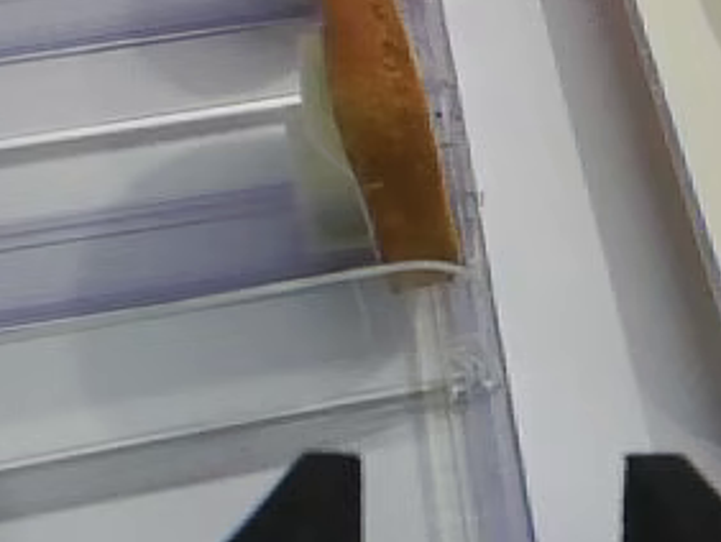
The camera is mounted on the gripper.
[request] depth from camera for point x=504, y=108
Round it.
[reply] 37 cm
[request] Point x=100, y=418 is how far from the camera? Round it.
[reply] 33 cm
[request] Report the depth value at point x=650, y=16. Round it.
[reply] 38 cm
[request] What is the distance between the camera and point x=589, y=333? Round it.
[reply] 32 cm
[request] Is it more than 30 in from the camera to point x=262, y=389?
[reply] nope
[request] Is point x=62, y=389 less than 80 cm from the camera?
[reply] yep
